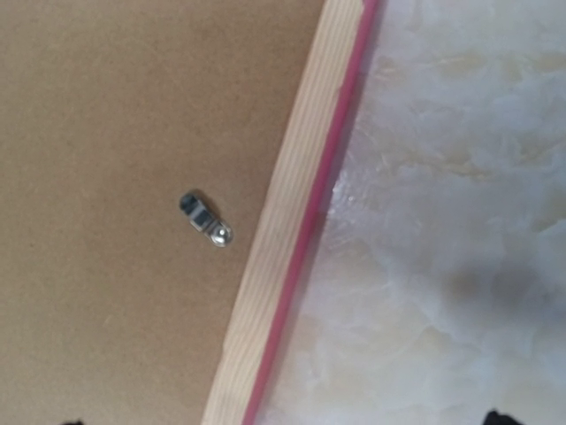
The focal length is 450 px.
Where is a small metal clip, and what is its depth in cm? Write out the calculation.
Position in the image: (203, 219)
Opposite edges: (183, 198), (228, 243)
Span in the image = sqrt((228 - 183)^2 + (243 - 198)^2) = 64 px
Actual span: about 2.4 cm
Distance = focal length * actual span / span in the image = 450 * 2.4 / 64 = 16.9 cm
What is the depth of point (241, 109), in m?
0.17
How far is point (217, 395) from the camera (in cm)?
15.6
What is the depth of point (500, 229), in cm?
14.7
